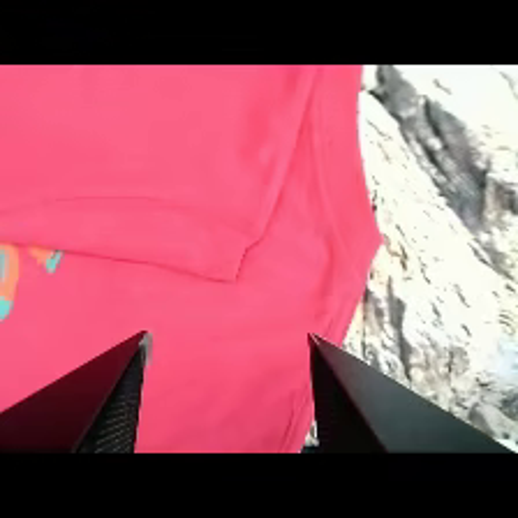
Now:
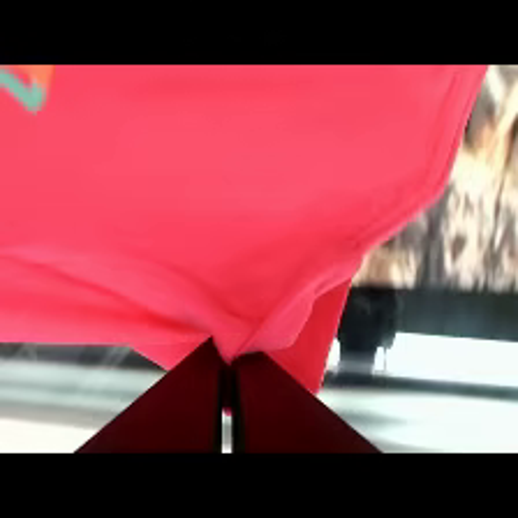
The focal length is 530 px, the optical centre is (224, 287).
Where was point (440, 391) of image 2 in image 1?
out of view
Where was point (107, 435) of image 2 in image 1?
on the gripper
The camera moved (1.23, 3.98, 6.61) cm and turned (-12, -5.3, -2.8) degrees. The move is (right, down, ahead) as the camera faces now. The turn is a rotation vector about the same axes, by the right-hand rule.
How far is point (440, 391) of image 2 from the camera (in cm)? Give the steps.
In image 1: out of view, so can't triangulate
Depth ≈ 33.1 cm
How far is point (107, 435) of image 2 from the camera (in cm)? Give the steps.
In image 1: it moves with the camera, so can't triangulate
Depth ≈ 14.5 cm
